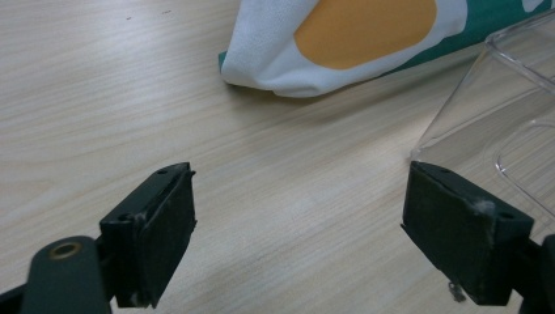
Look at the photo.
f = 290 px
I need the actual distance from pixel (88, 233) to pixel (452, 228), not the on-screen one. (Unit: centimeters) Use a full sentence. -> The distance from pixel (88, 233) to pixel (452, 228) is 15.1 cm.
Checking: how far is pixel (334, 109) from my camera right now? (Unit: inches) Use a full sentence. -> Seen from the camera, pixel (334, 109) lies at a depth of 8.1 in.
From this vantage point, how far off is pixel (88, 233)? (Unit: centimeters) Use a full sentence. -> From where the picture was taken, pixel (88, 233) is about 13.5 cm away.
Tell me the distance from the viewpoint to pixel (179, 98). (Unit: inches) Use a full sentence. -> The estimated depth of pixel (179, 98) from the camera is 7.8 in.
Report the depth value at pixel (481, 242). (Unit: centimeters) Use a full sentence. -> Measured from the camera, pixel (481, 242) is 6.8 cm away.
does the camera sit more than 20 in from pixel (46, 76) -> No
